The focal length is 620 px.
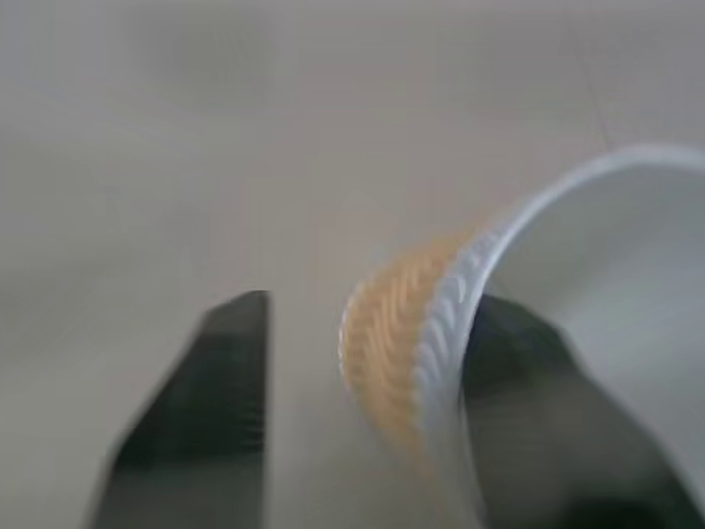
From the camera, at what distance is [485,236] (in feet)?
0.296

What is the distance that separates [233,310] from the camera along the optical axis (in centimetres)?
8.3

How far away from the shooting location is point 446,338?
8.4cm

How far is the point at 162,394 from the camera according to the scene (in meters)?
0.069

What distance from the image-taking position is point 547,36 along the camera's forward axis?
0.713ft

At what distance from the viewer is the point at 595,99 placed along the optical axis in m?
0.225

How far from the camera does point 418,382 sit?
86 millimetres

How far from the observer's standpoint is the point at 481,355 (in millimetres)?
80
